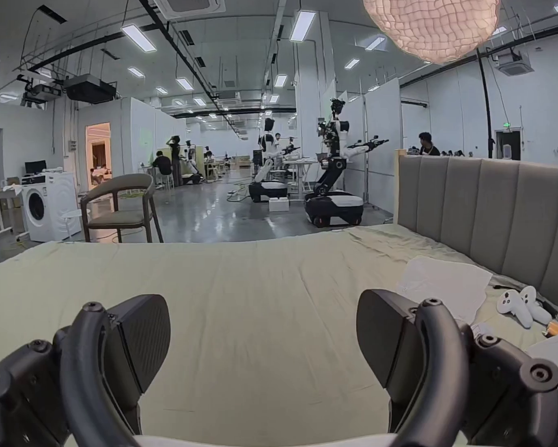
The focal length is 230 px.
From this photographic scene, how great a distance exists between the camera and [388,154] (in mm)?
2722

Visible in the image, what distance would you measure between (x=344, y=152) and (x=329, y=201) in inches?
22.97

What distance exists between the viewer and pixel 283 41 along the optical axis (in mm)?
5393

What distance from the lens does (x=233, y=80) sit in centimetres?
698.7

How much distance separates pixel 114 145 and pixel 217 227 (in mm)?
5565

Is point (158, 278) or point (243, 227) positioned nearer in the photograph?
point (158, 278)

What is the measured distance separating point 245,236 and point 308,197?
91.7 centimetres

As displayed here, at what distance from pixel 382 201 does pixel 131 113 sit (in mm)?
6981

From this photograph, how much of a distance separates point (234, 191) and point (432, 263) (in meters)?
5.16

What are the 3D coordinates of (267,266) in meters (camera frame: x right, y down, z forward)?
(-0.039, 0.148, 0.789)

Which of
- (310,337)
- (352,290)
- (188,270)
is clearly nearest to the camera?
(310,337)

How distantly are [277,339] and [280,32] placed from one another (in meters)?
7.29

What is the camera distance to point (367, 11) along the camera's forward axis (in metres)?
0.92

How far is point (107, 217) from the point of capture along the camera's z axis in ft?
4.97

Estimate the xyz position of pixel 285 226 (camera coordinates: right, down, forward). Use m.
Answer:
(0.084, 0.043, 2.811)

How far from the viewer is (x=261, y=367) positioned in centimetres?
38.2

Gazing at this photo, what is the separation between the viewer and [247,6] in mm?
4111

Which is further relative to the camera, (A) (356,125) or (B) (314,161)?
(B) (314,161)

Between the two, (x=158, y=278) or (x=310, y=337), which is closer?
(x=310, y=337)

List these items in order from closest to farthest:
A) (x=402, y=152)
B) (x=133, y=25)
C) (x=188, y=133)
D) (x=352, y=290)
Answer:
(x=352, y=290), (x=402, y=152), (x=133, y=25), (x=188, y=133)

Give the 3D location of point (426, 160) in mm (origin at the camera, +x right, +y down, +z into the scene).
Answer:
(634, -246, 831)

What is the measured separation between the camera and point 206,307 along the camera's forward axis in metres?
0.56

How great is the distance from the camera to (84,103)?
5.07 metres
